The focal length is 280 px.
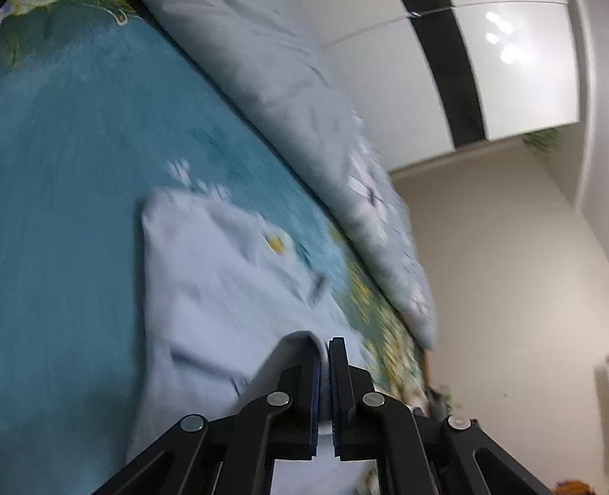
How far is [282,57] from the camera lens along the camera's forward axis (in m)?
0.39

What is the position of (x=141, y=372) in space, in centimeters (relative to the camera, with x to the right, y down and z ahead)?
(-10.5, 7.5, 14.0)

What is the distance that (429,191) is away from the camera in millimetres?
3065

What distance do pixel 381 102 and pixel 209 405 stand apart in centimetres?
175.1

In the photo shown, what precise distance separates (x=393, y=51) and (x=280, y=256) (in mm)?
1531

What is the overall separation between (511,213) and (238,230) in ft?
9.90

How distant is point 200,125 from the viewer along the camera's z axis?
10.62 inches

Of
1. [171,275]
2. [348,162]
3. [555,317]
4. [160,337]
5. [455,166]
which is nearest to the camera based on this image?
[160,337]

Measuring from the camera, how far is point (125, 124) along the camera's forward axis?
179 mm

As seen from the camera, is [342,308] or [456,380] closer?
[342,308]

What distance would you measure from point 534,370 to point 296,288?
2.29m

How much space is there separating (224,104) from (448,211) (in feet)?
9.79

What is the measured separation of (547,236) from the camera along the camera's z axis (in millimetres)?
1938

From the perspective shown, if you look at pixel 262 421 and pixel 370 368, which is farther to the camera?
pixel 370 368

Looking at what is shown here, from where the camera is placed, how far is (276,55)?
1.205 feet

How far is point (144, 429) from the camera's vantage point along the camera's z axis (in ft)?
0.40

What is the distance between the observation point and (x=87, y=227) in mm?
137

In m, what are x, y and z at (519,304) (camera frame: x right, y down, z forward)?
(1.835, 0.452, 1.814)

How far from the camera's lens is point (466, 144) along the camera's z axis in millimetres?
1662

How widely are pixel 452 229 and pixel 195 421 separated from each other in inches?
118.87

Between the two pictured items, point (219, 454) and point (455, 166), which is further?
point (455, 166)

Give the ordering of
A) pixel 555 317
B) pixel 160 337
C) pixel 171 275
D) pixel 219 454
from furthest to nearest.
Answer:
pixel 555 317 > pixel 171 275 > pixel 160 337 > pixel 219 454

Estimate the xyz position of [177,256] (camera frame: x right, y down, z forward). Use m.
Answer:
(-0.092, 0.005, 0.186)
